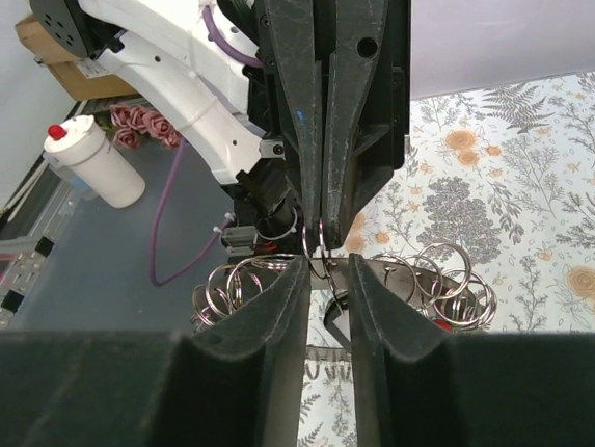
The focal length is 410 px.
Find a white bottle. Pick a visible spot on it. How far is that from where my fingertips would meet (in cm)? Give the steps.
Where the fingertips would meet: pixel (328, 262), depth ≈ 14.9 cm
White bottle: pixel (88, 158), depth ≈ 66.8 cm
Forward = object depth − fingertip depth = 66.8 − 14.9 = 51.9 cm
Right of the fingertips ≈ -40.1 cm
Down from the fingertips ≈ -10.3 cm
Total distance = √(forward² + right² + down²) = √(51.9² + (-40.1)² + (-10.3)²) = 66.4 cm
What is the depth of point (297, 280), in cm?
11.4
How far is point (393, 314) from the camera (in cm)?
8.9
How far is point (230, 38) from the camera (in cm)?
32.2
